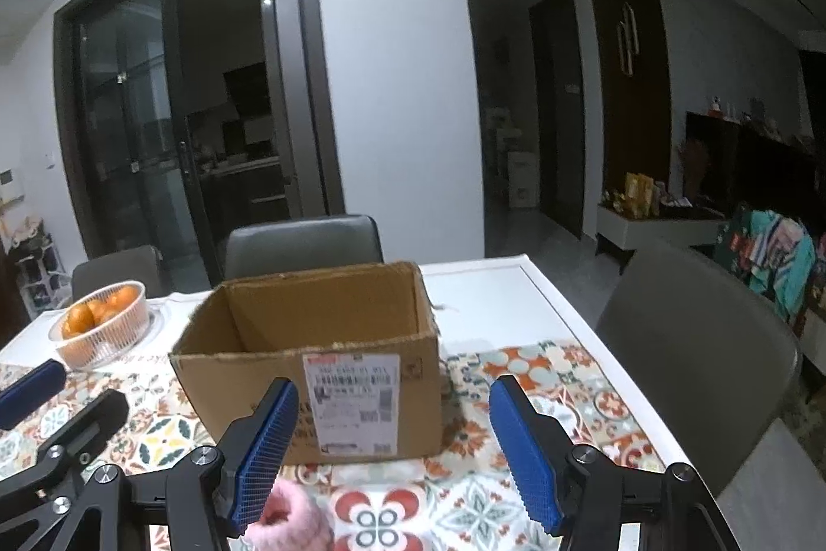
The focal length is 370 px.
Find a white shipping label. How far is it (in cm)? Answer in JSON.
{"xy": [352, 389], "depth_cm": 27.9}
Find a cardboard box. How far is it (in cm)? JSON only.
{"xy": [352, 325], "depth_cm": 41.7}
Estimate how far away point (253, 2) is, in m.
2.364
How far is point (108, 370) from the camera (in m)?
0.493
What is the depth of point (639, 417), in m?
0.317
